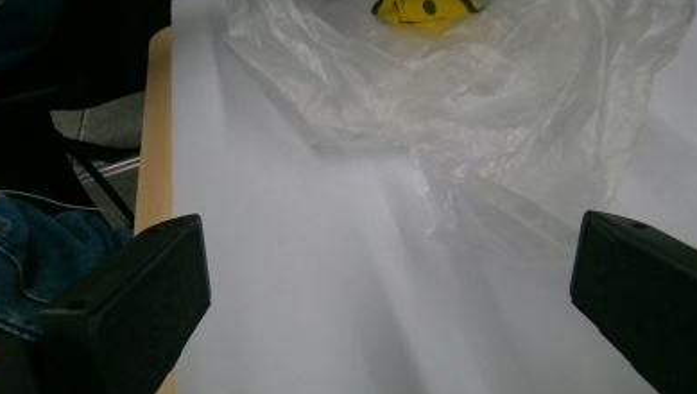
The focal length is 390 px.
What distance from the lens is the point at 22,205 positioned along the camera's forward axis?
0.282 metres

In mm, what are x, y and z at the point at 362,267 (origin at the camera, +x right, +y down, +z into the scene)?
(8, 37, 204)

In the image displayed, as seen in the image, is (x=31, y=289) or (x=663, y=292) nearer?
(x=663, y=292)

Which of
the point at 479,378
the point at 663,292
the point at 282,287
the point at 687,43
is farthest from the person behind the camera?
the point at 687,43

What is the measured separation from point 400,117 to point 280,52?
84 millimetres

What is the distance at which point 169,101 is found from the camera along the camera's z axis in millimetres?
342

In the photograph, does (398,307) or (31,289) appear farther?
(31,289)

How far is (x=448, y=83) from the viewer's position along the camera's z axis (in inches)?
9.66

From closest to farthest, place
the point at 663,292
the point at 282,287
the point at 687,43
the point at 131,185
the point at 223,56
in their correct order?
the point at 663,292, the point at 282,287, the point at 687,43, the point at 223,56, the point at 131,185

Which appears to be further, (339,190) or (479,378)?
(339,190)

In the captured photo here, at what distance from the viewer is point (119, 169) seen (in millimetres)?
1284

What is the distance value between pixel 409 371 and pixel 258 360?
0.233 ft

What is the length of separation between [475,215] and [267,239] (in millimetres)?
117

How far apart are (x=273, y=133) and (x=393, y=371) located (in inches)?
7.00

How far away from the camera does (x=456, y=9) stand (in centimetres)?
29.7

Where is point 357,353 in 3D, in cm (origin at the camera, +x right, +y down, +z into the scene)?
(0.4, 7.2, 17.9)

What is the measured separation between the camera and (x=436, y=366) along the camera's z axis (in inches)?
6.69

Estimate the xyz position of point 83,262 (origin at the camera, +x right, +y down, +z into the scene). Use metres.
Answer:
(-0.188, 0.047, 0.278)

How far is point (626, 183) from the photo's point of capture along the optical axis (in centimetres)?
20.7

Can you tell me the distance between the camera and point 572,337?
167mm

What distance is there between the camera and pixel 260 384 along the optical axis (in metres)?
0.179

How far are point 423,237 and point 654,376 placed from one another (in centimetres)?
14.0

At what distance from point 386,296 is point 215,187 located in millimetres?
136
